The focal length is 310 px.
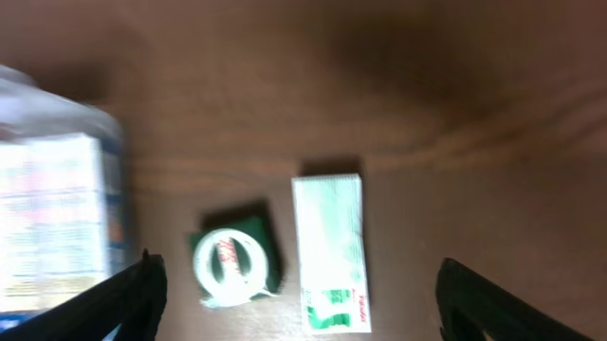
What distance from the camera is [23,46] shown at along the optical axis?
0.28 meters

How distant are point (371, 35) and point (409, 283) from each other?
20.9 cm

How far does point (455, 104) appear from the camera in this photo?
0.25 meters

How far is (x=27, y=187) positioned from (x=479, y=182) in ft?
1.21

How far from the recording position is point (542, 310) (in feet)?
0.80

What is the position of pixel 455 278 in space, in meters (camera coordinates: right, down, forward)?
(0.042, 0.030, 0.083)

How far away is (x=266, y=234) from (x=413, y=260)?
0.12 meters

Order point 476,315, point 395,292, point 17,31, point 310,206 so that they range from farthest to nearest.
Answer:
1. point 17,31
2. point 395,292
3. point 310,206
4. point 476,315

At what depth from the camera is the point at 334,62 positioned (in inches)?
10.17

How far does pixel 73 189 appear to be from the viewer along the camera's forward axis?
248 millimetres

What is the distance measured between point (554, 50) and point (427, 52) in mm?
98

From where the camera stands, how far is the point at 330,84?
0.26 meters

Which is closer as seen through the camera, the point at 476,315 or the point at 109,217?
the point at 476,315

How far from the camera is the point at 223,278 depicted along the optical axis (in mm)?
242

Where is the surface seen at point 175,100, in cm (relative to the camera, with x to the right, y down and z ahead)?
(-11.0, -6.0, 27.1)

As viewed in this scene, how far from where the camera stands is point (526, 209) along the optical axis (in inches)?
9.66

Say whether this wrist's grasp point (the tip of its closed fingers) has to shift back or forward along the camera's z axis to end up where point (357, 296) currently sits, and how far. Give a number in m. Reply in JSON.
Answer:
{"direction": "forward", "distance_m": 0.137}

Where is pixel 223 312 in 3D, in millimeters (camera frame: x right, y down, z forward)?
(-68, 126, 269)

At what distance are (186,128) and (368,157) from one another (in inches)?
6.29

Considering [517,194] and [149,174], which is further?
[149,174]

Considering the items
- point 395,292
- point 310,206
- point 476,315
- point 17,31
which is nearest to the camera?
point 476,315

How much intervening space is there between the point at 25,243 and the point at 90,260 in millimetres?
60

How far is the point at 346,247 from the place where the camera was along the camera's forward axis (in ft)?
0.76

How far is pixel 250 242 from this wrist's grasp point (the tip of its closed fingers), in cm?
15.1

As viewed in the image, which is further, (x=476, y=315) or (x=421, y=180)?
(x=421, y=180)

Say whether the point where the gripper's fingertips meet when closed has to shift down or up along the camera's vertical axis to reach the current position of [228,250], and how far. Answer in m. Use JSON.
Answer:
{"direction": "down", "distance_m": 0.029}

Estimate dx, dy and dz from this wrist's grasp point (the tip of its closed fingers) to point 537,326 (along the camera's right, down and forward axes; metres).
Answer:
(0.045, -0.005, -0.037)
